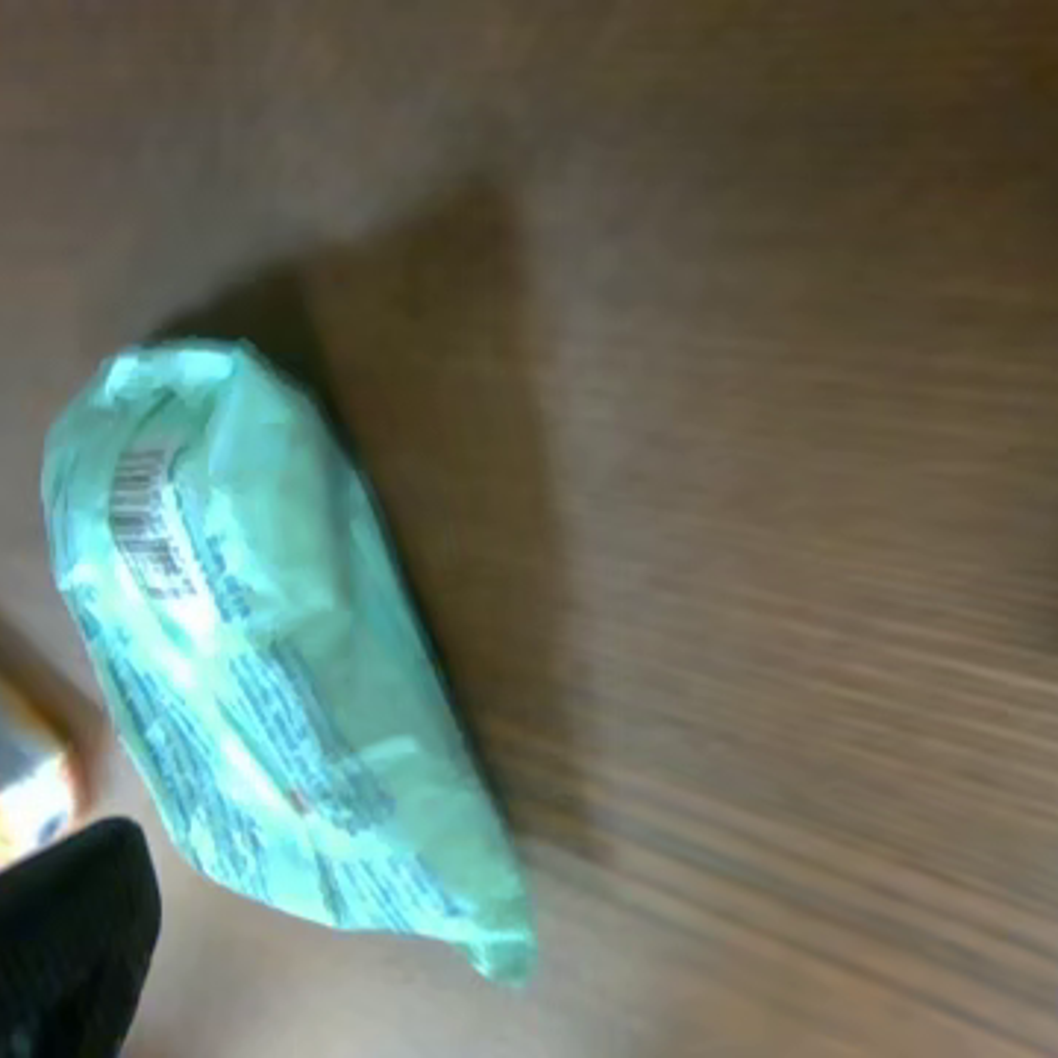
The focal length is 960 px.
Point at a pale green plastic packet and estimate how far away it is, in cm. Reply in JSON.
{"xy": [230, 586], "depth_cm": 13.6}
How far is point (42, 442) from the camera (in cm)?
21.4
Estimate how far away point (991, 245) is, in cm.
9.7
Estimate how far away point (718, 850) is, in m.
0.158
